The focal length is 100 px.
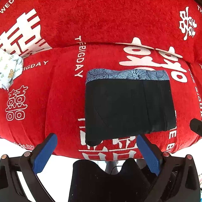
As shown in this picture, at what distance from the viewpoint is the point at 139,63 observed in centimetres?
36.3

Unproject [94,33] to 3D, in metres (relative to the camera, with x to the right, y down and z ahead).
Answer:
(-0.023, -0.299, 0.343)

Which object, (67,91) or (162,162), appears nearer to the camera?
(162,162)

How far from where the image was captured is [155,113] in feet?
0.792

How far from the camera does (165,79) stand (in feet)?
0.826

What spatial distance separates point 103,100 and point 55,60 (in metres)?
0.351

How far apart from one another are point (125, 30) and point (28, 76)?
0.528m

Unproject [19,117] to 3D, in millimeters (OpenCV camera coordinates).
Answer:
(-384, 75, 327)

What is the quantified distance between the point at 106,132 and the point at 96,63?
27.5 cm

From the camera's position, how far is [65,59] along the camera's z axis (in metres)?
0.405

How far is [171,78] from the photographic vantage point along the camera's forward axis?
0.336m

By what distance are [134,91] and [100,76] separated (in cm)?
10.3

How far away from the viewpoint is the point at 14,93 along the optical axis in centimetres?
35.8

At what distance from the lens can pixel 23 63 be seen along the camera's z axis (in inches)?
16.27

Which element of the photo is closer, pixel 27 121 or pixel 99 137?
pixel 99 137

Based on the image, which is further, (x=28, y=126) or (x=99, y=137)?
(x=28, y=126)

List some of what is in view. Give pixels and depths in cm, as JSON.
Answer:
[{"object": "red sofa seat", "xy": [64, 93], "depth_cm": 35.5}]

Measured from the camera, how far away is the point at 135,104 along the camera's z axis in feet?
0.824
